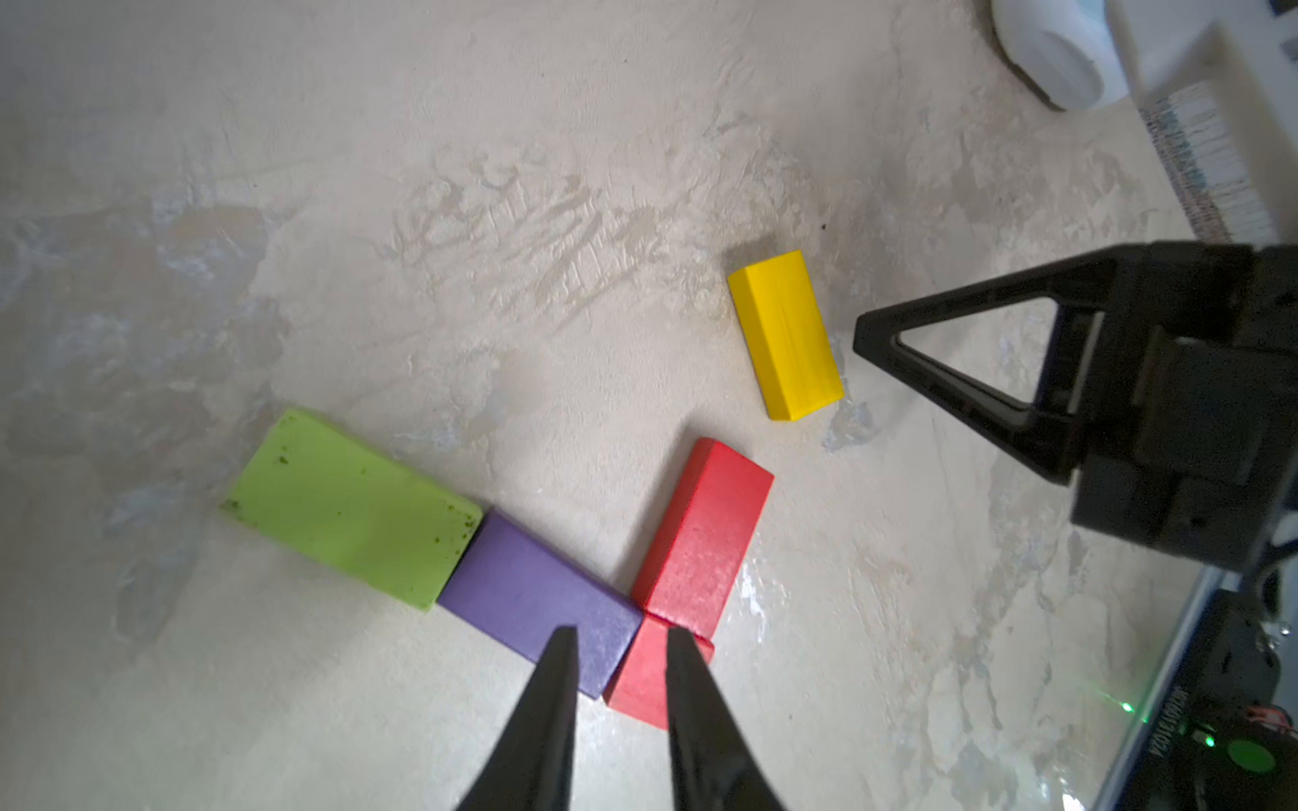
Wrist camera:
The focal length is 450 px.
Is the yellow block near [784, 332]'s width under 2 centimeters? No
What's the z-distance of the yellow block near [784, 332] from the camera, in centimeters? 18.6 centimeters
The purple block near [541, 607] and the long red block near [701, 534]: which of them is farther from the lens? The long red block
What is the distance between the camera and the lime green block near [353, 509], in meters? 0.127 meters
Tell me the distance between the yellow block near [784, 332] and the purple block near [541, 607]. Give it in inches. 5.2 inches
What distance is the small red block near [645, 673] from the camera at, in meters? 0.154 meters
